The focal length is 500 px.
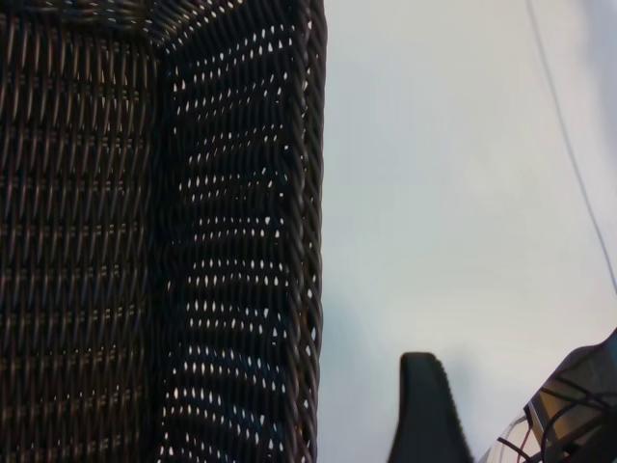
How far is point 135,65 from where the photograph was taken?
297mm

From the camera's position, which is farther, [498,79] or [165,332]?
[498,79]

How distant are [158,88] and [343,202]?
15.9 cm

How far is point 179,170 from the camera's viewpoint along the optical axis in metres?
0.303

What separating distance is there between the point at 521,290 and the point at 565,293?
3.39 inches

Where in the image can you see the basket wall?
(242, 242)

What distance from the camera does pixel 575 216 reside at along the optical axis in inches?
23.29

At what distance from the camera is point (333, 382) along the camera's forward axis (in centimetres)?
39.7

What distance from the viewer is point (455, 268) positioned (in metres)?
0.476

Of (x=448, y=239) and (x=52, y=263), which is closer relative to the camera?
(x=52, y=263)

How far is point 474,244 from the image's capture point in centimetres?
49.0

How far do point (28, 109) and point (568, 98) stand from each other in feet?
1.750

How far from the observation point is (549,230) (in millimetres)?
565

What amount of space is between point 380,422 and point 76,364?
26.1cm

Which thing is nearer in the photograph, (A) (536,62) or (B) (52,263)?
(B) (52,263)

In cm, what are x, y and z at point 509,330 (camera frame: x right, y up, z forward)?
(20.7, -11.8, 53.8)

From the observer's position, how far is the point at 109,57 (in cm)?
28.8

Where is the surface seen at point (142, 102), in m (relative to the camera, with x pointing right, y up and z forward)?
(-0.104, 0.070, 0.300)
